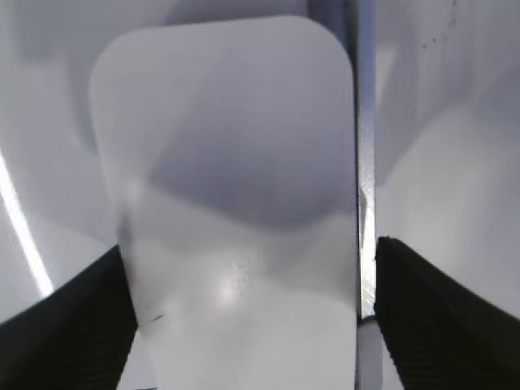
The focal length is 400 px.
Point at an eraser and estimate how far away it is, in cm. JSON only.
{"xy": [228, 179], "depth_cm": 9.6}
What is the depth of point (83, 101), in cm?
12.2
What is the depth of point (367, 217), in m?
0.144
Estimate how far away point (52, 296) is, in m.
0.087
